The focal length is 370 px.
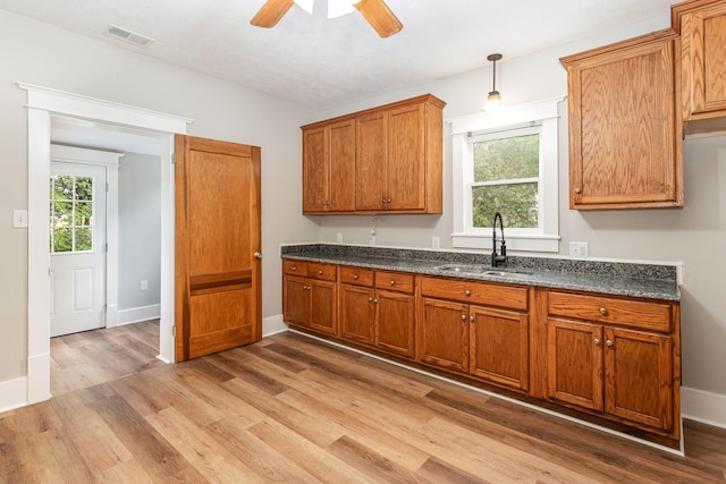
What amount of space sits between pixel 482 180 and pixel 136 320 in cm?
466

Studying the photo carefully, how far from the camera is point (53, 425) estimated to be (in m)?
2.32

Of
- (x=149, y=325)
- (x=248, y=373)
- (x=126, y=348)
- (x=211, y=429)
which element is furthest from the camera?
(x=149, y=325)

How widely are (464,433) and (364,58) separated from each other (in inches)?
118

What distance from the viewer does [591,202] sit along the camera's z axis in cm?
250

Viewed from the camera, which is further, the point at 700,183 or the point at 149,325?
the point at 149,325

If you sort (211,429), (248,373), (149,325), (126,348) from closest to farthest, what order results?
1. (211,429)
2. (248,373)
3. (126,348)
4. (149,325)

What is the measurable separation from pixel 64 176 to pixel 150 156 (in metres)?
1.02

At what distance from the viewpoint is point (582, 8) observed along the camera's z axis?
2.46 metres

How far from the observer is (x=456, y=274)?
2814 mm

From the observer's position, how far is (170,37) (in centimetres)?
286

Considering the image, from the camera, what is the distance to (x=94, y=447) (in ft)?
6.88

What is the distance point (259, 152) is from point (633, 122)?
3.28 m

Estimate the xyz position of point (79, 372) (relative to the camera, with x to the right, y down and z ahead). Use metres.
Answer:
(-2.44, 1.13, 3.16)

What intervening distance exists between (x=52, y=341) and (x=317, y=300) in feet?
9.66

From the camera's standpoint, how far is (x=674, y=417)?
78.2 inches

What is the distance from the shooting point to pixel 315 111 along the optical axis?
4.67 meters

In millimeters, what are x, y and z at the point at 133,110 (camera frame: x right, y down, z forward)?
(-1935, -1109, 3078)

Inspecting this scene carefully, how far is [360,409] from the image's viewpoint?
8.27ft

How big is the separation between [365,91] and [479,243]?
206 cm

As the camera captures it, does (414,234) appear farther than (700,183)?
Yes

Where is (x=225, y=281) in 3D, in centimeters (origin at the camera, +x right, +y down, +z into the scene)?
(-138, 40, 367)

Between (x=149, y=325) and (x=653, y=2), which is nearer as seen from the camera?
(x=653, y=2)
